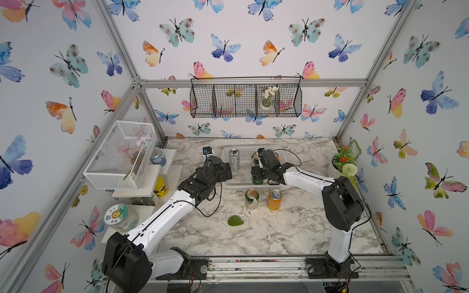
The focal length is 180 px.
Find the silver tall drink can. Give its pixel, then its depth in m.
(234, 153), 0.959 m
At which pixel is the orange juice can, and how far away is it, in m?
(274, 196), 0.845 m
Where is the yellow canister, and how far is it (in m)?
(161, 188), 0.896 m
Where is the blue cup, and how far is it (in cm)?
(157, 156), 83.5 cm
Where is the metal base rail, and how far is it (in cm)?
(376, 269), 76.2 cm
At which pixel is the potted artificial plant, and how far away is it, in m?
(345, 163), 0.910 m
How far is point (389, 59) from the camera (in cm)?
83.4
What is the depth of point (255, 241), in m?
0.830
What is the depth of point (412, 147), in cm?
72.6
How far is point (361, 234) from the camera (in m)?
0.846
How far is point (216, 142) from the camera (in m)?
1.224
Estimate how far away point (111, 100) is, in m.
0.810
